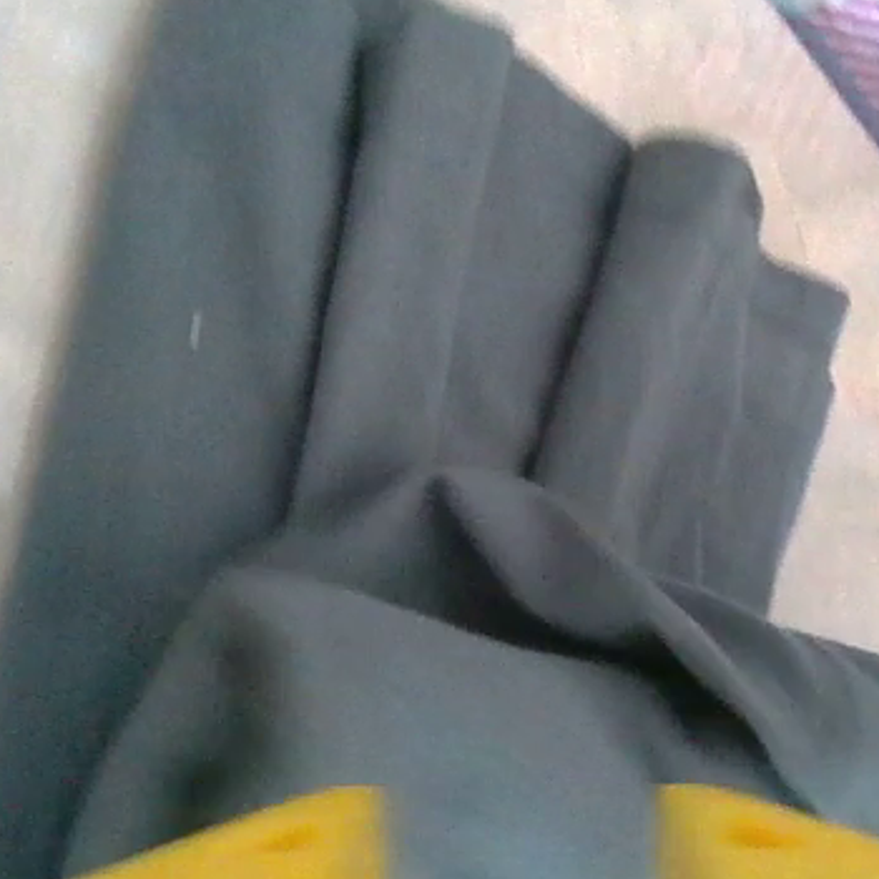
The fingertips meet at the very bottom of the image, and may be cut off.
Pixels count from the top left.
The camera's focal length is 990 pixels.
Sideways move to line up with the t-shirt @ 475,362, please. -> left: 0.8 centimetres
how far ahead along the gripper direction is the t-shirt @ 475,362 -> 14.8 centimetres
